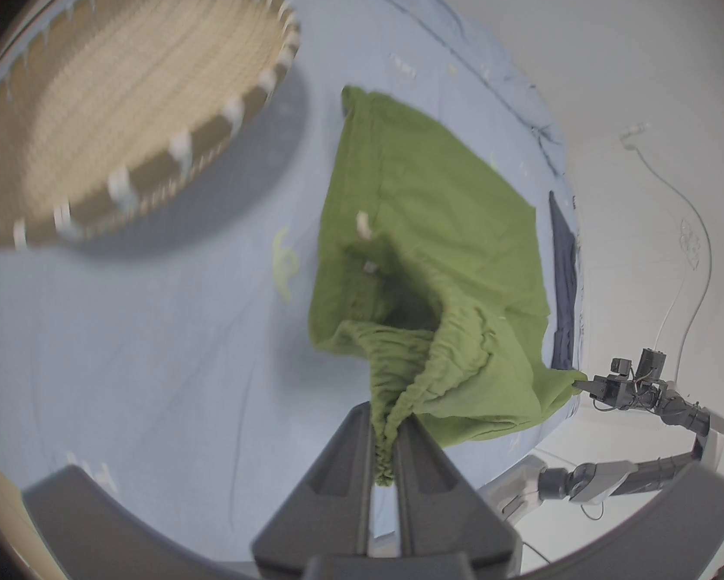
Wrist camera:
At what distance from the camera does pixel [401, 99] appear?
The depth is 231 mm.
How far are pixel [531, 201] and pixel [521, 191] from each other?
About 73 mm apart.
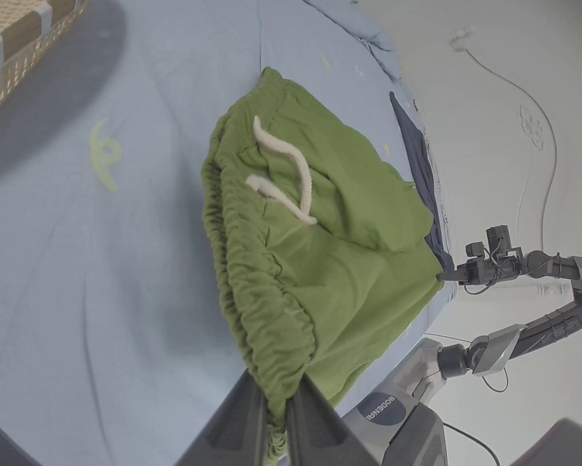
At what distance from the camera does pixel [111, 407] appear?
The depth is 72 mm.
How far are pixel [393, 195] and pixel [111, 407] from each other?
About 332 mm apart.
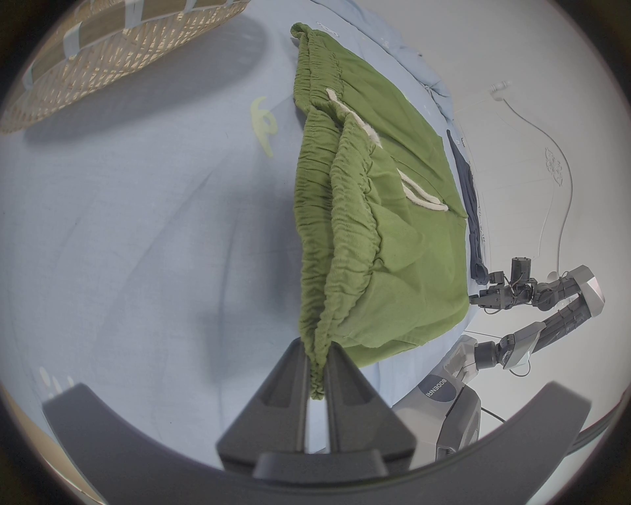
At what distance from the camera does pixel [161, 227] appear?
The depth is 68 mm.
How far are pixel [179, 225] and pixel [196, 347] from each other?
About 66 mm apart.
